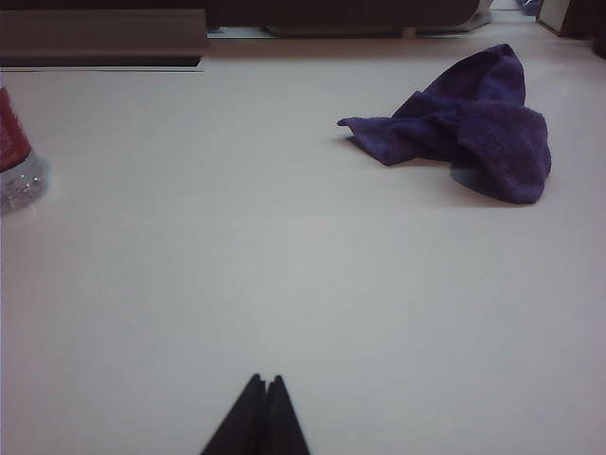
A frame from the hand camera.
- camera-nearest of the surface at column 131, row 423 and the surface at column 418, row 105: surface at column 131, row 423
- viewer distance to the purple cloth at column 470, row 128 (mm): 352
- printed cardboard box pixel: No printed cardboard box visible
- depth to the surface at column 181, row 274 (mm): 288
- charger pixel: Can't see any charger
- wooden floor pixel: Not in view
